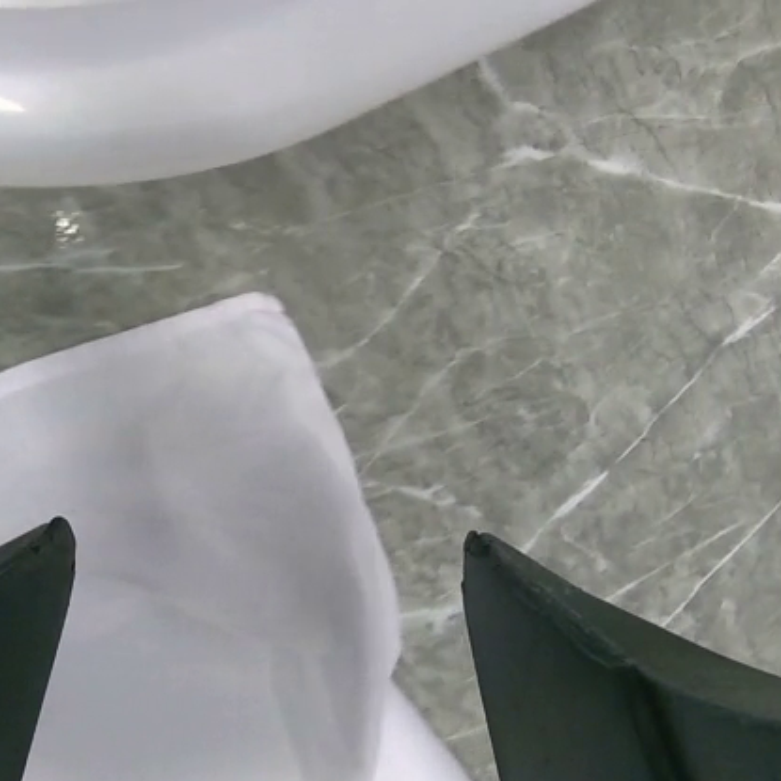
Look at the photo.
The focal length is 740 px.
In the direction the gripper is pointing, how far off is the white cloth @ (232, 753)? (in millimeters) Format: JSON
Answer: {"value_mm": 13}
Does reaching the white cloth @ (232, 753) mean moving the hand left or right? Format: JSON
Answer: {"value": "left"}
